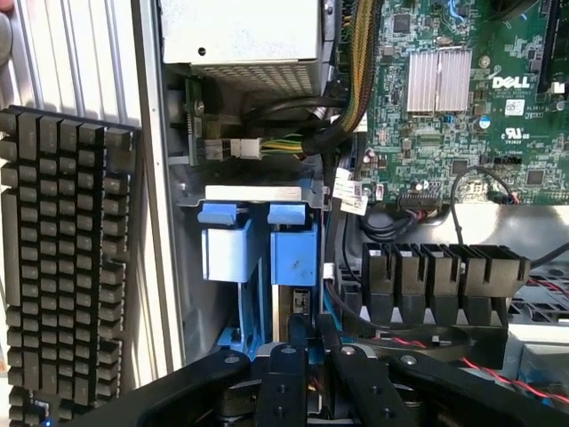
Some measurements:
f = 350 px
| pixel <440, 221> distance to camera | 29.8 cm. |
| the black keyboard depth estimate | 32.7 cm. |
